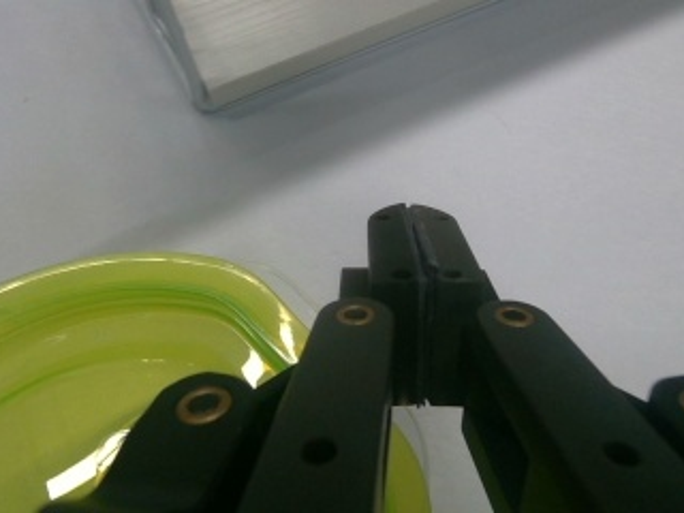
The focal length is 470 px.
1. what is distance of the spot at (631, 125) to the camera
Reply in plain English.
The depth of the spot at (631, 125) is 18.0 centimeters.
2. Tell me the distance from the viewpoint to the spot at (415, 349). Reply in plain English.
Along the camera's viewing axis, the spot at (415, 349) is 8.4 centimeters out.
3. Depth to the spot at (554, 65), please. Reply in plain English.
The camera is separated from the spot at (554, 65) by 19.1 centimeters.
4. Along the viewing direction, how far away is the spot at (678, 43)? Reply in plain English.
The scene depth at the spot at (678, 43) is 19.7 centimeters.
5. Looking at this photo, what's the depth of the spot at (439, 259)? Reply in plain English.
The range from the camera to the spot at (439, 259) is 9.0 centimeters.
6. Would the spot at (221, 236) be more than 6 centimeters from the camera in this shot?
yes
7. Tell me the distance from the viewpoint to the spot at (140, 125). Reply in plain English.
The depth of the spot at (140, 125) is 17.7 centimeters.
